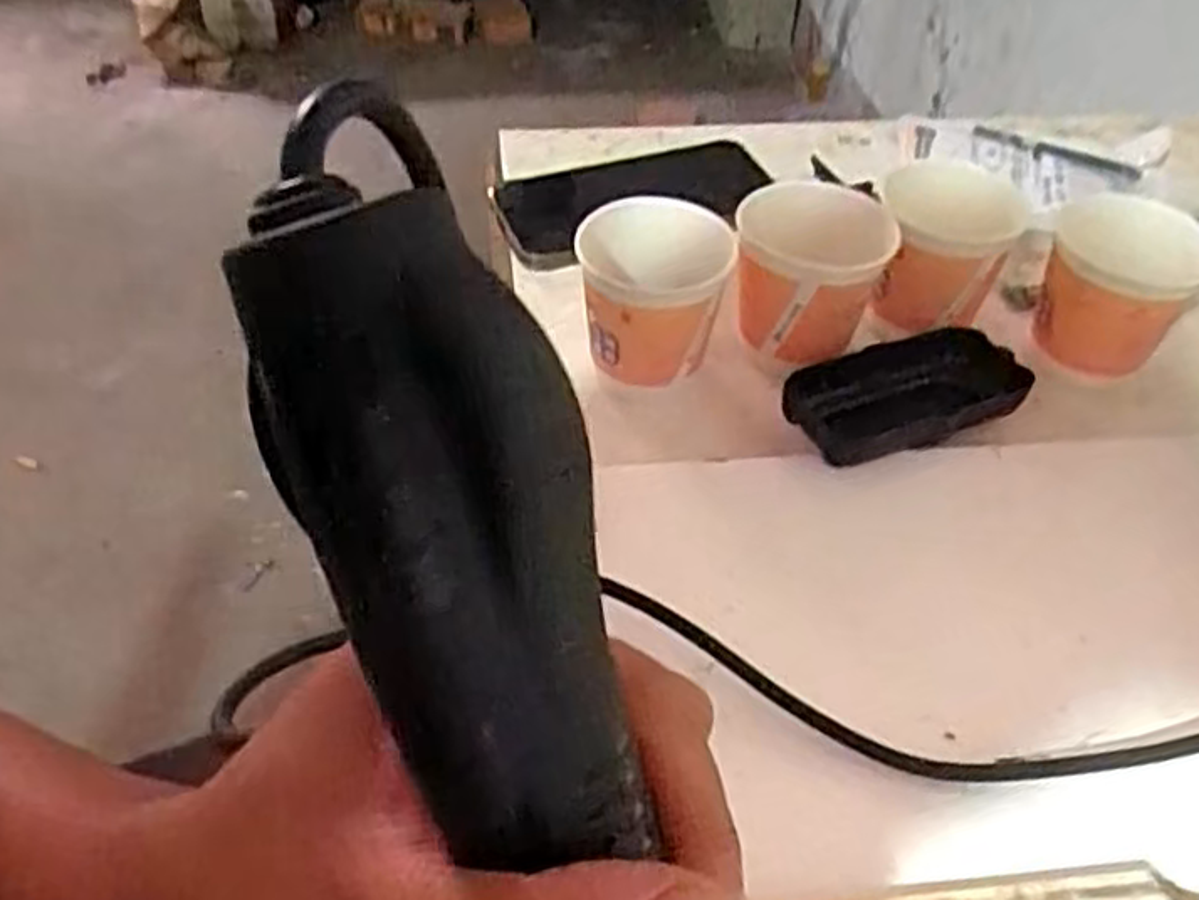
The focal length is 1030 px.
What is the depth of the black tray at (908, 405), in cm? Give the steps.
Opposite edges: (789, 423), (1022, 366)
Physical size ~ 10.8 cm
Size in the image = sqrt((1022 - 789)**2 + (423 - 366)**2) = 240 px
Depth = focal length * physical size / size in the image = 1030 * 10.8 / 240 = 46.4 cm
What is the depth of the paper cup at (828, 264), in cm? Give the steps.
Opposite edges: (793, 179), (793, 370)
Physical size ~ 8.9 cm
Size in the image = 370 - 179 = 191 px
Depth = focal length * physical size / size in the image = 1030 * 8.9 / 191 = 48.0 cm
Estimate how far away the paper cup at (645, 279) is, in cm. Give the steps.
Opposite edges: (655, 195), (655, 387)
Physical size ~ 8.7 cm
Size in the image = 387 - 195 = 192 px
Depth = focal length * physical size / size in the image = 1030 * 8.7 / 192 = 46.7 cm
